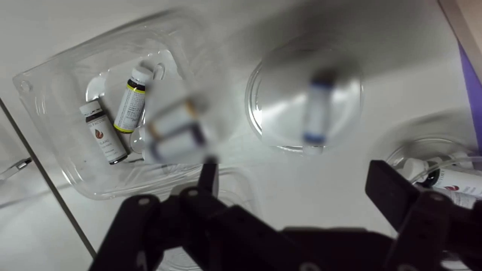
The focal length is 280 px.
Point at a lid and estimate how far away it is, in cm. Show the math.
Pixel: (89, 109)
Edges: (81, 112), (99, 105)
Size in the image = √((99 - 81)² + (112 - 105)²) = 19 px
Real size ≈ 2.2 cm
Depth = focal length × real size / size in the image = 280 × 2.2 / 19 = 32.4 cm
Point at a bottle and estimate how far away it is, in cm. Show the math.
Pixel: (99, 125)
Edges: (87, 103), (119, 161)
Size in the image = √((119 - 87)² + (161 - 103)²) = 66 px
Real size ≈ 7.7 cm
Depth = focal length × real size / size in the image = 280 × 7.7 / 66 = 32.7 cm
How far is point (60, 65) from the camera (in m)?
0.334
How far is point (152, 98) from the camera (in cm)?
32.7
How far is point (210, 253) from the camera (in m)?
0.099
